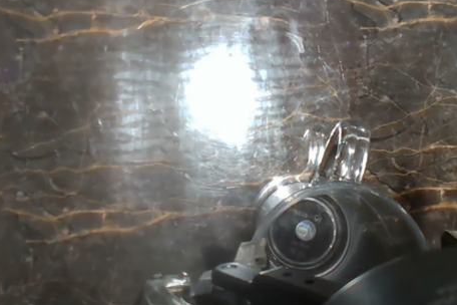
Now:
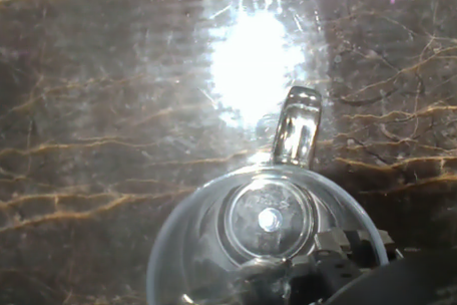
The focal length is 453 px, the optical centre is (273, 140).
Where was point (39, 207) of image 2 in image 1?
[87, 221]
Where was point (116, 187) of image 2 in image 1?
[160, 205]
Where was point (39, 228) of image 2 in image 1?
[85, 241]
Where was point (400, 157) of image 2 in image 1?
[407, 186]
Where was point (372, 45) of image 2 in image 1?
[386, 91]
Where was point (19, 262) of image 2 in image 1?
[64, 272]
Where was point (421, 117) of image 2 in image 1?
[425, 154]
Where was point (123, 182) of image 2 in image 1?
[166, 200]
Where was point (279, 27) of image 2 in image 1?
[309, 72]
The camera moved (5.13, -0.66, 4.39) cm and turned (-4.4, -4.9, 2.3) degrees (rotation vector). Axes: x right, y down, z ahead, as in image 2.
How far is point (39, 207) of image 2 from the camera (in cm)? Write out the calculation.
Same point in image 1: (87, 221)
Lens distortion: small
Without the rotation = (87, 221) rotated by (4.4, 4.9, -2.3) degrees = (135, 190)
Shift in x = 135 - 39 = 96 px
Pixels from centre = 135 - 273 = -138 px
Depth = (focal length * move right - pixels from centre * move ahead) / shift = (453 * 5.13 - (-138) * 4.39) / 96 = (2323.89 - (-605.82)) / 96 = 2929.71 / 96 = 30.5 cm
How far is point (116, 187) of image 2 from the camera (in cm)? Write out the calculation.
Same point in image 1: (160, 205)
Lens distortion: small
Without the rotation = (160, 205) rotated by (4.4, 4.9, -2.3) degrees = (203, 173)
Shift in x = 203 - 116 = 87 px
Pixels from centre = 203 - 273 = -70 px
Depth = (focal length * move right - pixels from centre * move ahead) / shift = (453 * 5.13 - (-70) * 4.39) / 87 = (2323.89 - (-307.3)) / 87 = 2631.19 / 87 = 30.2 cm
